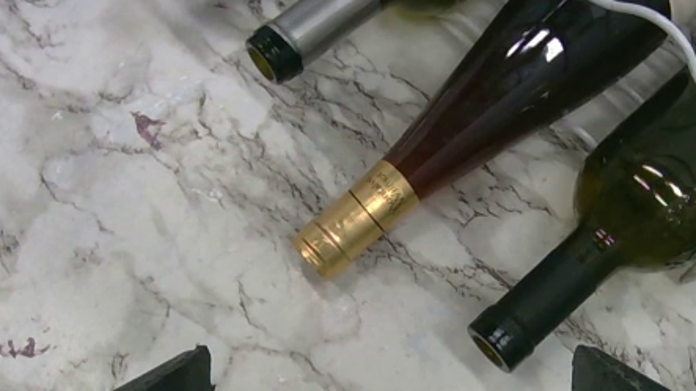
Sorting the gold cap at (371, 208) and the wine bottle at (671, 178) by pixel x in ascending order, which comes first, the wine bottle at (671, 178) or the gold cap at (371, 208)?
=> the gold cap
If crop_x is updated from the wine bottle at (671, 178)'s center x to the gold cap at (371, 208)'s center x, does the crop move toward the right or left?
=> left
